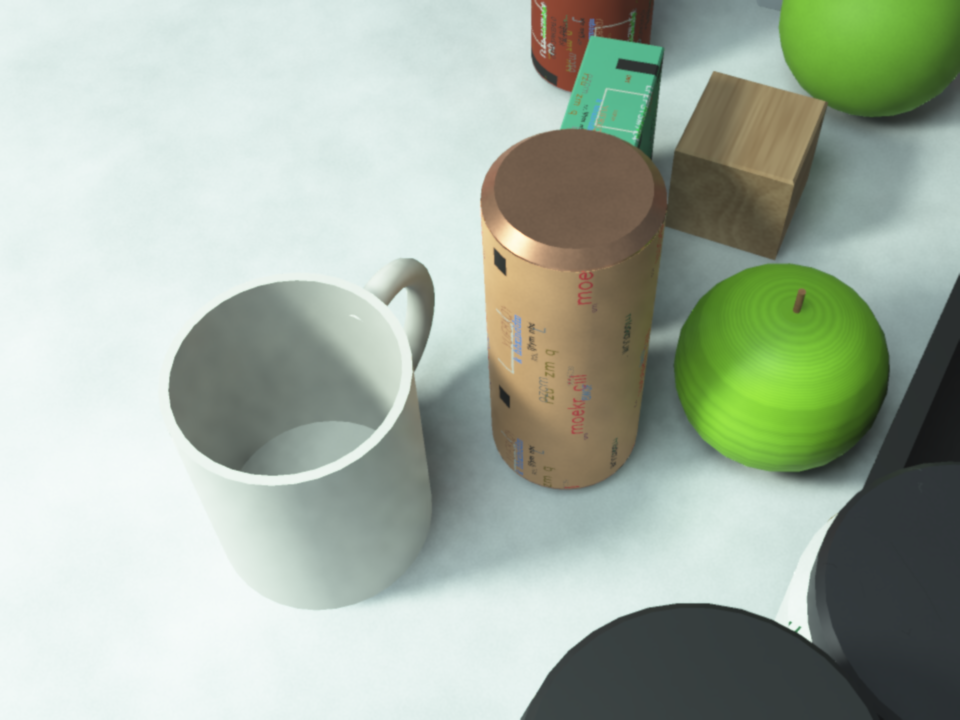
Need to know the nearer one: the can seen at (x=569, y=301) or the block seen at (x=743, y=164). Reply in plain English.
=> Looking at the can seen at (x=569, y=301) and the block seen at (x=743, y=164), the camera sits closer to the can.
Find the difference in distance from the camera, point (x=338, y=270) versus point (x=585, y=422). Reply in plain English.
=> The depth gap between point (x=585, y=422) and the farther point (x=338, y=270) is 10.2 cm.
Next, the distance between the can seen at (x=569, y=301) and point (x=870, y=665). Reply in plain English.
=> The 3D distance between the can seen at (x=569, y=301) and point (x=870, y=665) comes to 12.6 cm.
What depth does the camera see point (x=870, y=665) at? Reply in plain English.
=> From where the picture was taken, point (x=870, y=665) is about 28.7 cm away.
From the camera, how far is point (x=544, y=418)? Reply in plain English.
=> Looking through the camera, point (x=544, y=418) is about 40.9 cm away.
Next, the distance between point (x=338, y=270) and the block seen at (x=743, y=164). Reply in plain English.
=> The segment joining point (x=338, y=270) and the block seen at (x=743, y=164) has a length of 16.5 cm.
